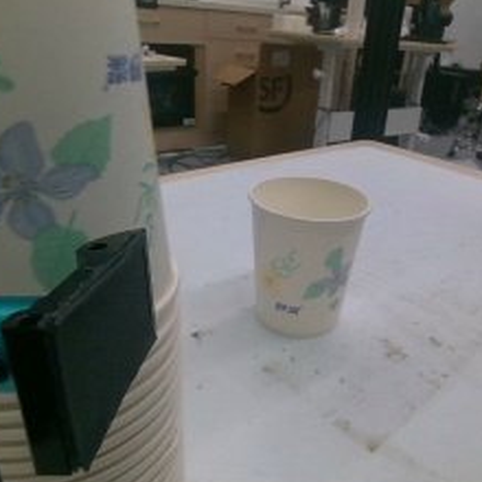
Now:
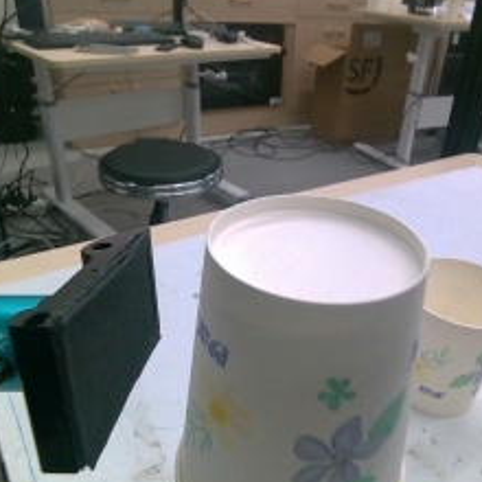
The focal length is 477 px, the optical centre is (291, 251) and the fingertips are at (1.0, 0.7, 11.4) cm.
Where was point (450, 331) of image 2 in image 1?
[291, 229]
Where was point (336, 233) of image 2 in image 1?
out of view
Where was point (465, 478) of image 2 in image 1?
[321, 387]
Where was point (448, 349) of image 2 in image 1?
[294, 252]
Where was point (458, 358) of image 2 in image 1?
[306, 261]
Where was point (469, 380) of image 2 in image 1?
[323, 289]
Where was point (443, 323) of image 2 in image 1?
[281, 218]
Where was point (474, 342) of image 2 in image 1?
[319, 241]
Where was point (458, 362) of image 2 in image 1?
[307, 267]
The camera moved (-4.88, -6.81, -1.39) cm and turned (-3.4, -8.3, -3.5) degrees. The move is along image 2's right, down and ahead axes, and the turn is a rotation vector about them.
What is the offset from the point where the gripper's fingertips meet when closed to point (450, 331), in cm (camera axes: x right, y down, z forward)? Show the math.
In image 1: (291, 229)
Lens distortion: small
Corrected for the turn = (291, 229) rotated by (3.4, 8.3, 3.5) degrees = (363, 202)
Disparity in y = 202 − 331 = -129 px
Pixels from centre = 202 − 251 = -49 px
Depth = (focal length × move down − pixels from centre × move ahead) / disparity = (477 × (-6.81) − (-49) × (-1.39)) / (-129) = (-3248.37 − 68.11) / (-129) = -3316.48 / (-129) = 25.7 cm
Right of the camera = (x − centre x) × depth / focal length = (450 − 291) × 25.7 / 477 = 8.6 cm
Down from the camera = (y − centre y) × depth / focal length = (331 − 251) × 25.7 / 477 = 4.3 cm
Offset = (right, down, depth) − fingertips = (8.6, 4.3, 25.7) − (1.0, 0.7, 11.4) = (7.6, 3.6, 14.3) cm
If I closed now, would that point be between the fingertips? no
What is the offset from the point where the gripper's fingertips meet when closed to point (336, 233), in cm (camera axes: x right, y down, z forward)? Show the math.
In image 1: out of view, so can't triangulate
Estimated depth ≈ 12.3 cm
Right of the camera = (x − centre x) × depth / focal length = (336 − 291) × 12.3 / 477 = 1.2 cm
Down from the camera = (y − centre y) × depth / focal length = (233 − 251) × 12.3 / 477 = -0.5 cm
Offset = (right, down, depth) − fingertips = (1.2, -0.5, 12.3) − (1.0, 0.7, 11.4) = (0.2, -1.2, 0.9) cm
If I closed now, would that point be between the fingertips? maybe
